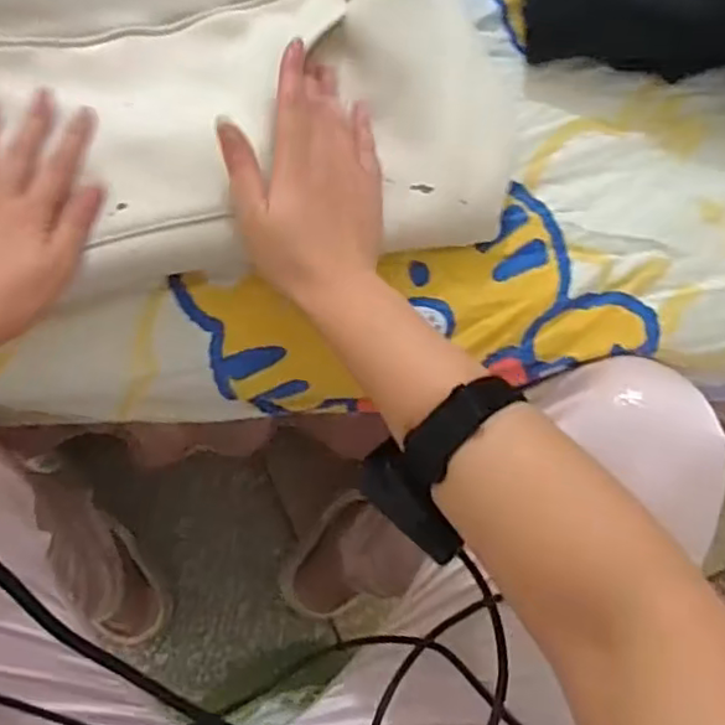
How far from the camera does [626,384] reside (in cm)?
49.5

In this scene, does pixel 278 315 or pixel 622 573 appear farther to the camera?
pixel 278 315

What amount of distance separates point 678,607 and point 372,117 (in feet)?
1.038

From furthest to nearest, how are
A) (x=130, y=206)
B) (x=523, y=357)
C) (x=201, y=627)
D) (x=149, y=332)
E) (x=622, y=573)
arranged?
1. (x=201, y=627)
2. (x=523, y=357)
3. (x=149, y=332)
4. (x=130, y=206)
5. (x=622, y=573)

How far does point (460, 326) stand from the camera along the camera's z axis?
0.495 m

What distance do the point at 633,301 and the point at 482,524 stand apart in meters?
0.232

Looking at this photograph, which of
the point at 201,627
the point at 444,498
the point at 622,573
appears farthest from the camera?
the point at 201,627

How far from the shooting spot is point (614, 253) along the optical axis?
0.514 meters

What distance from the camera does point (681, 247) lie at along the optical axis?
521 millimetres

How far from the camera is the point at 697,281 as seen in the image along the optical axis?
0.521 metres

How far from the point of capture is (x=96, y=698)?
463mm

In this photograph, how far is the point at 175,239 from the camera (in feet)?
1.386

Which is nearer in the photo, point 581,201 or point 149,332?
point 149,332

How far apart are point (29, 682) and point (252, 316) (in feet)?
0.839

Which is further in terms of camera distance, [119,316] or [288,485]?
[288,485]

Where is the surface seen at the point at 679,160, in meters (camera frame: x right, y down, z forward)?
(0.217, -0.142, 0.528)

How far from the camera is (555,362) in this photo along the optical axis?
0.513 metres

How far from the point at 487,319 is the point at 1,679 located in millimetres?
369

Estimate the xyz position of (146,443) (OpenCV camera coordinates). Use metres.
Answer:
(-0.203, 0.073, 0.679)

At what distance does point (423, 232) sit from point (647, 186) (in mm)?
171

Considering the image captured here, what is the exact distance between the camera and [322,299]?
1.268ft

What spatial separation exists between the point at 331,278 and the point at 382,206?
81 mm

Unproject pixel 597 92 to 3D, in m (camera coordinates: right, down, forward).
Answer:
(0.166, -0.195, 0.534)
